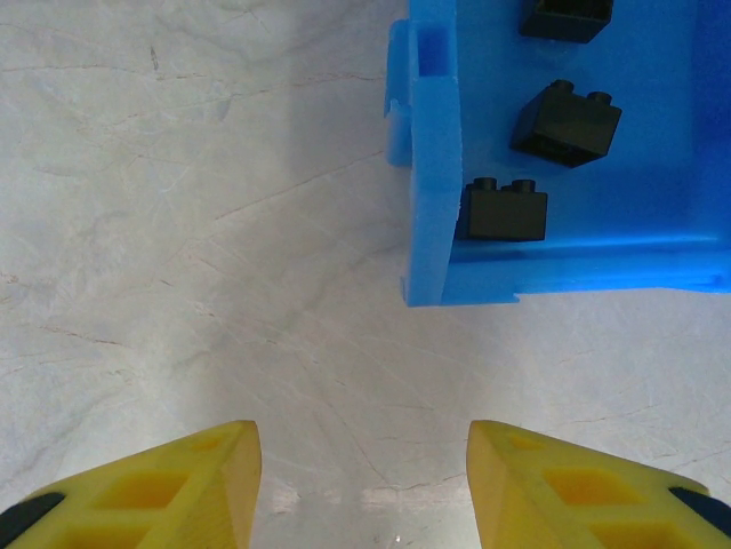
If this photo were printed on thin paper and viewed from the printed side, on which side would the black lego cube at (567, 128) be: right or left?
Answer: right
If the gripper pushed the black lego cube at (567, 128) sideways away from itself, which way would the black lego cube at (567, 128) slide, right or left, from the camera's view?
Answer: right
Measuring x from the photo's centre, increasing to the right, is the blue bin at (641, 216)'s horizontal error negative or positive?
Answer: positive
